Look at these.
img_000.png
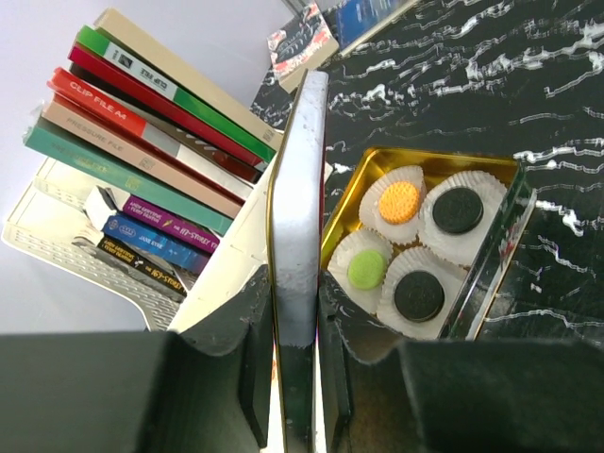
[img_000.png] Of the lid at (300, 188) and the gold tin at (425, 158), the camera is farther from the gold tin.
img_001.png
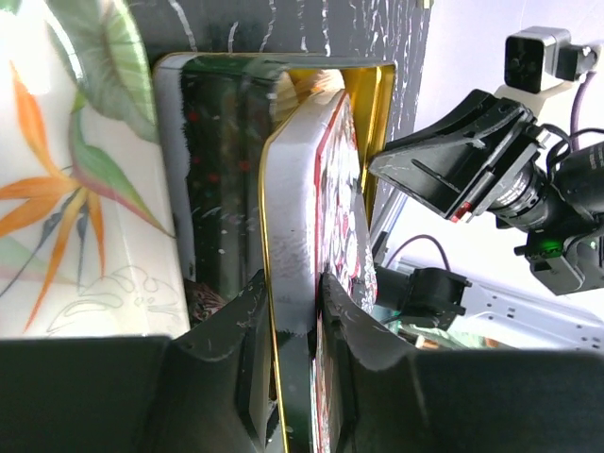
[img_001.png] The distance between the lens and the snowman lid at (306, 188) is 4.1 inches.
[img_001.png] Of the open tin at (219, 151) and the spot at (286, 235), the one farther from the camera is the open tin at (219, 151).
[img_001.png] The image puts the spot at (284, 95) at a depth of 5.3 inches.
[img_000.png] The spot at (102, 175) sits 15.0 inches from the camera.
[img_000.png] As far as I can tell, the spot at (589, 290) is 10.4 inches from the camera.
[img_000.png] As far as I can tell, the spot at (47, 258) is 19.9 inches from the camera.
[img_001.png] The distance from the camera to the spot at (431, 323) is 20.8 inches.
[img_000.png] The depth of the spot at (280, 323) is 4.7 inches.
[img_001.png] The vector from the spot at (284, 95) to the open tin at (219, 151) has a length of 1.3 inches.
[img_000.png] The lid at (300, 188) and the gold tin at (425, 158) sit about 12.0 inches from each other.
